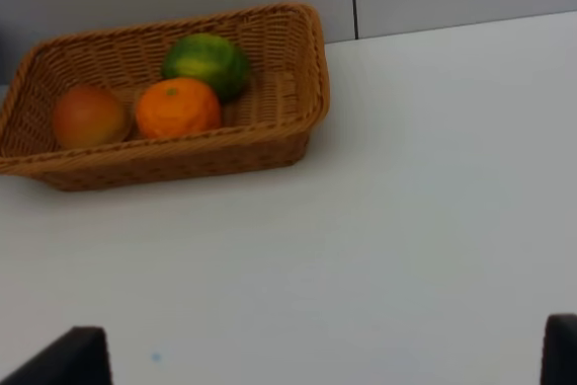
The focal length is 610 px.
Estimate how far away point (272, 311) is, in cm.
44.8
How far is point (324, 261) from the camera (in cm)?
47.2
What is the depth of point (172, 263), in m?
0.491
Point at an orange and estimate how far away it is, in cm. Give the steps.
Location: (178, 106)
Edge pixels: (136, 114), (218, 100)
Size in the image = √((218 - 136)² + (114 - 100)²) = 83 px
Real size ≈ 7.2 cm
Distance = focal length × real size / size in the image = 610 × 7.2 / 83 = 52.9 cm
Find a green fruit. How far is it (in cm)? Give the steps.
Location: (208, 58)
Edge pixels: (171, 49), (248, 79)
Size in the image = √((248 - 171)² + (79 - 49)²) = 83 px
Real size ≈ 7.7 cm
Distance = focal length × real size / size in the image = 610 × 7.7 / 83 = 56.6 cm
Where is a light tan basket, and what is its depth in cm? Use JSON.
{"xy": [44, 75], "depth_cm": 61.0}
